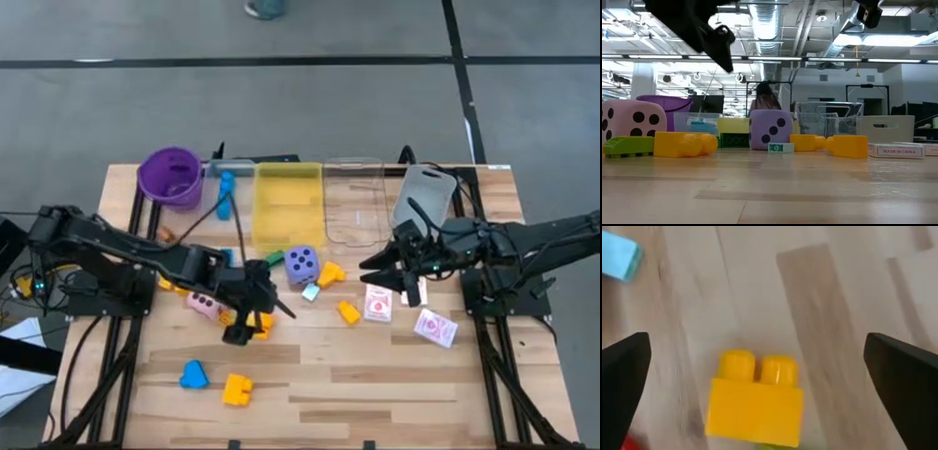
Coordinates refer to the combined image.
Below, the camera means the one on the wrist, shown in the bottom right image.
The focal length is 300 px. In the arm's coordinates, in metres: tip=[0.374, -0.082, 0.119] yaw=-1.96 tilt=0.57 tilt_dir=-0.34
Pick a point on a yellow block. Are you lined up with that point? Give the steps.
Yellow block: pixel (755, 403)
Spot straight below the gripper: (755, 356)
Gap right in the image ~ -0.001 m
Gap up in the image ~ -0.032 m
Image right, in the arm's axes = (cos(yaw), sin(yaw)) = (cos(-1.96), sin(-1.96)) = (-0.379, -0.925)
Image up, in the arm's axes = (-sin(yaw), cos(yaw)) = (0.925, -0.379)
Move = gap right * image right + gap up * image up = -0.001 * (-0.379, -0.925) + (-0.032) * (0.925, -0.379) = (-0.029, 0.013) m
Target = tip + move = (0.374, -0.082) + (-0.029, 0.013) = (0.345, -0.069) m
Length of the move = sqrt((-0.029)**2 + 0.013**2) = 0.032 m
Lined up (within 0.02 m)? 0.032 >= 0.02, so no
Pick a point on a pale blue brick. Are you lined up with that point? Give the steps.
Pale blue brick: pixel (610, 255)
Spot straight below the gripper: (755, 356)
Gap right in the image ~ -0.113 m
Gap up in the image ~ 0.078 m
Image right, in the arm's axes = (cos(yaw), sin(yaw)) = (cos(-1.96), sin(-1.96)) = (-0.379, -0.925)
Image up, in the arm's axes = (-sin(yaw), cos(yaw)) = (0.925, -0.379)
Move = gap right * image right + gap up * image up = -0.113 * (-0.379, -0.925) + 0.078 * (0.925, -0.379) = (0.115, 0.075) m
Target = tip + move = (0.374, -0.082) + (0.115, 0.075) = (0.489, -0.007) m
Length of the move = sqrt(0.115**2 + 0.075**2) = 0.137 m
Lined up (within 0.02 m)? 0.137 >= 0.02, so no
